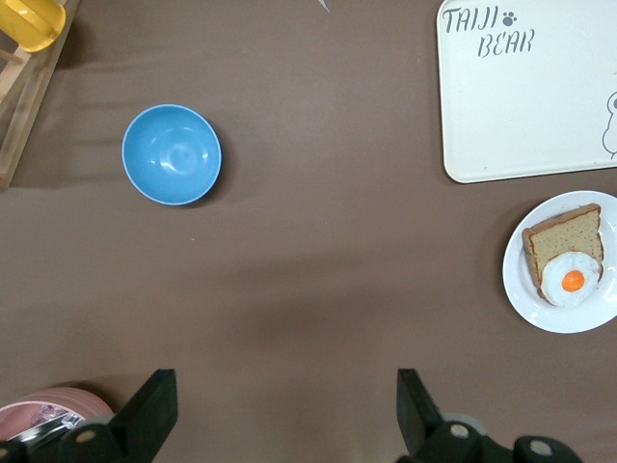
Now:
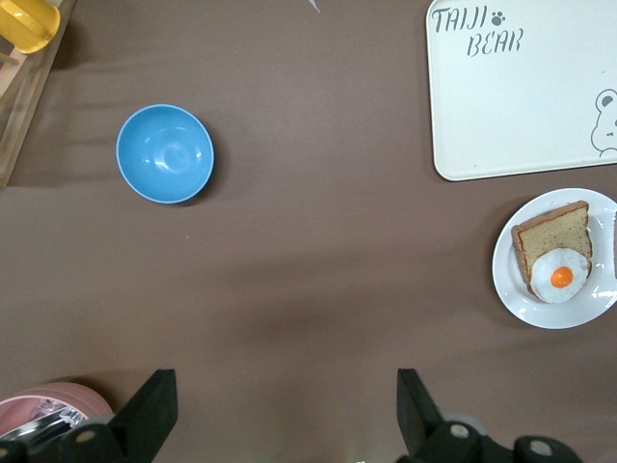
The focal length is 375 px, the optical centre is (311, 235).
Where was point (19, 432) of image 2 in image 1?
[20, 438]
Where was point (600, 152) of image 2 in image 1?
[611, 155]
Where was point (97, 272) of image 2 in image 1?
[101, 275]
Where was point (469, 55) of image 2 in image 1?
[480, 56]
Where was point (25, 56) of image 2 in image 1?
[29, 55]
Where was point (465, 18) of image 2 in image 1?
[476, 18]
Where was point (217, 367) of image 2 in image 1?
[222, 372]
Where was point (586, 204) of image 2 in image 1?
[598, 207]
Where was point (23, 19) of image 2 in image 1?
[28, 17]
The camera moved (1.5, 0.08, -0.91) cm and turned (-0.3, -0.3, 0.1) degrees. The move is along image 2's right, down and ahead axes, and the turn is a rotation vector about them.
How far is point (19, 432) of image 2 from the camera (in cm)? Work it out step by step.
In image 1: (20, 438)
Lens distortion: small
With the camera's turn undone = (20, 438) rotated by (0.3, 0.3, -0.1) degrees = (24, 435)
Parallax in x = 24 − 19 = 5 px, too small to triangulate
Depth ≈ 60.2 cm
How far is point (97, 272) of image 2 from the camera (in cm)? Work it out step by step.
In image 1: (101, 275)
Lens distortion: small
With the camera's turn undone = (101, 275) rotated by (0.3, 0.3, -0.1) degrees = (104, 273)
Parallax in x = 104 − 97 = 7 px, too small to triangulate
Depth ≈ 59.7 cm
